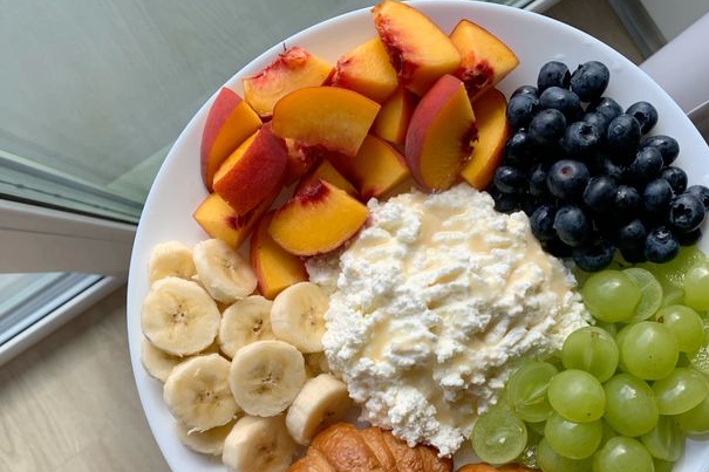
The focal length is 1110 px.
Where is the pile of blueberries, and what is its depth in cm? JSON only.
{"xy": [595, 173], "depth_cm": 47.0}
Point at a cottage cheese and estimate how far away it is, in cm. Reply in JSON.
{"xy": [440, 312], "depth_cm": 47.6}
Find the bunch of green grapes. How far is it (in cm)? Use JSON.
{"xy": [621, 392], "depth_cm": 46.2}
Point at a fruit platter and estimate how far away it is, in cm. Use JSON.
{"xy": [442, 313], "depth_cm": 47.6}
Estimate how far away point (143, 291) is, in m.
0.49
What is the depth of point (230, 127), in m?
0.47
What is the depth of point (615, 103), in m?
0.48
